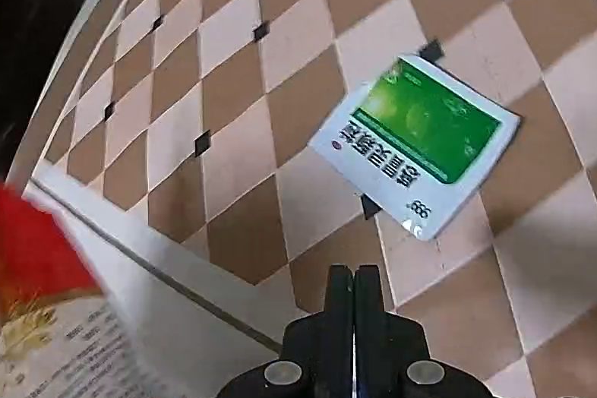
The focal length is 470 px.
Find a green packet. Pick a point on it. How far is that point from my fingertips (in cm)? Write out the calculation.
Where the fingertips would meet: pixel (361, 279), depth ≈ 12.9 cm
Green packet: pixel (412, 138), depth ≈ 21.0 cm
Ahead = object depth - fingertip depth = 21.0 - 12.9 = 8.1 cm
Right of the fingertips ≈ 2.4 cm
Down from the fingertips ≈ -4.2 cm
Total distance = √(ahead² + right² + down²) = √(8.1² + 2.4² + (-4.2)²) = 9.4 cm
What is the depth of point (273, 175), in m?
0.23
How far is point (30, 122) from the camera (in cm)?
34.8
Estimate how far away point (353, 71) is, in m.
0.24
